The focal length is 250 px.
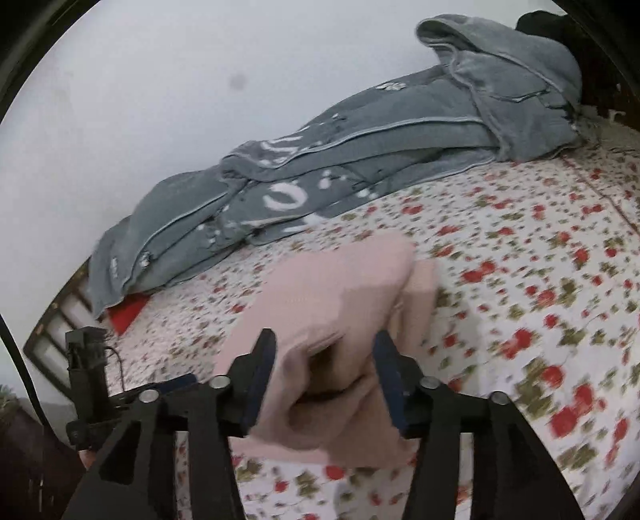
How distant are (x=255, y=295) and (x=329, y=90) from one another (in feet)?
2.110

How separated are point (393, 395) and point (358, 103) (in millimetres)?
698

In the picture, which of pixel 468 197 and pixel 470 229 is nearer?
pixel 470 229

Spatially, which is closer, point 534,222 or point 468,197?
point 534,222

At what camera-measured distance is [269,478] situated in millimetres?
152

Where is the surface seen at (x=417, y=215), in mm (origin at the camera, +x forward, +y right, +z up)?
(360, 144, 89)

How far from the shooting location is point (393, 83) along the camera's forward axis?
1.758 ft

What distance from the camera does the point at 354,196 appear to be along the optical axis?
0.475m

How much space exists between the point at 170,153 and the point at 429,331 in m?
1.081

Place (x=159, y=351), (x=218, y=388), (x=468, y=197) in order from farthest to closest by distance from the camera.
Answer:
(x=159, y=351)
(x=468, y=197)
(x=218, y=388)

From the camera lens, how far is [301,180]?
19.34 inches

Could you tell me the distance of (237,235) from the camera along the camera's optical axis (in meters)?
0.586

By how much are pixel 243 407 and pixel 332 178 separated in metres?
0.461

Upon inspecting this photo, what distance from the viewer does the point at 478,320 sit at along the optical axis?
17.1 cm

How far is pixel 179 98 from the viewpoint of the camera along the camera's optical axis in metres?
0.635

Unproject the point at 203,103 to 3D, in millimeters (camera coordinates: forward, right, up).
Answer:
(654, -438, 606)

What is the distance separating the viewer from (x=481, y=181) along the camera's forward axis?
1.115 ft
